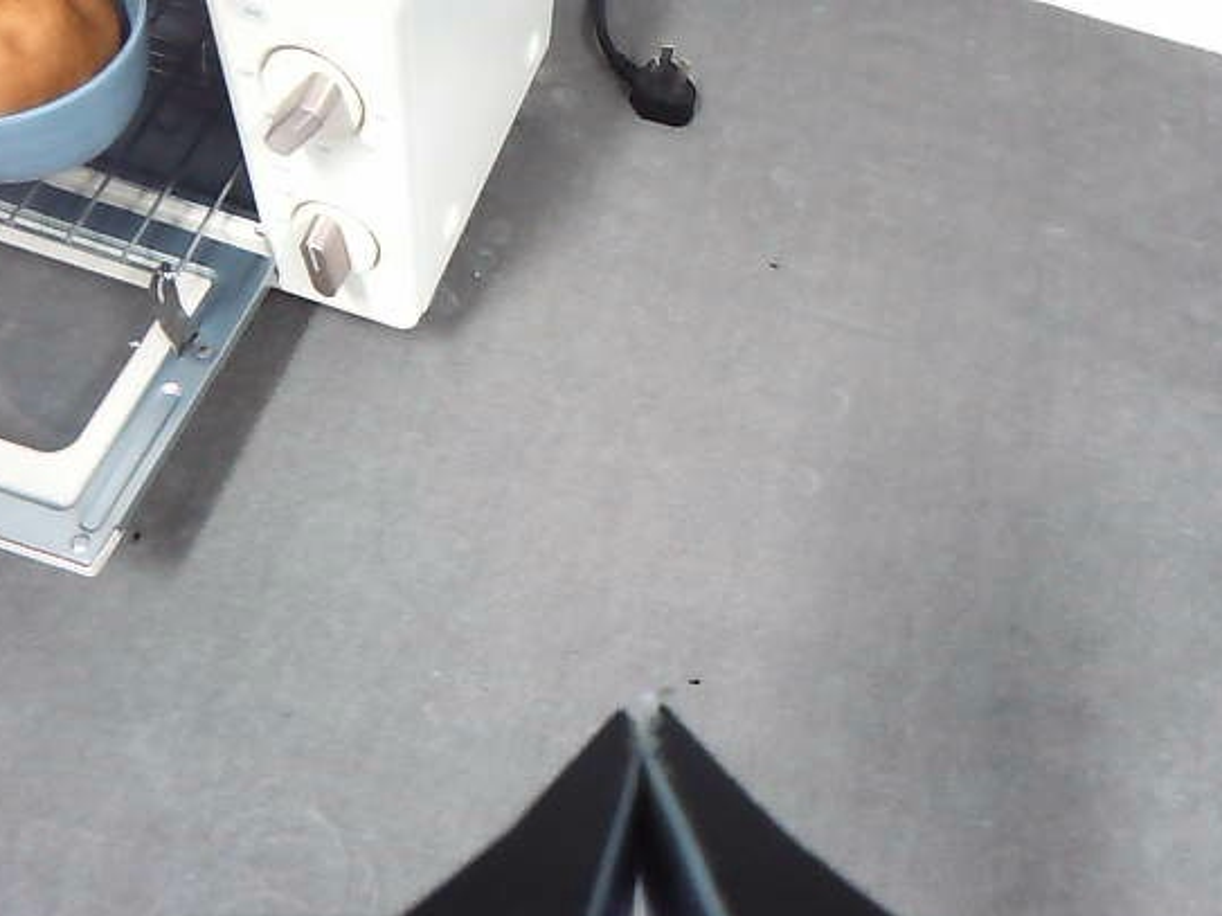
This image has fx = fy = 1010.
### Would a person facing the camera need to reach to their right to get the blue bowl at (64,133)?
yes

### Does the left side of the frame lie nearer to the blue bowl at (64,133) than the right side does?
yes

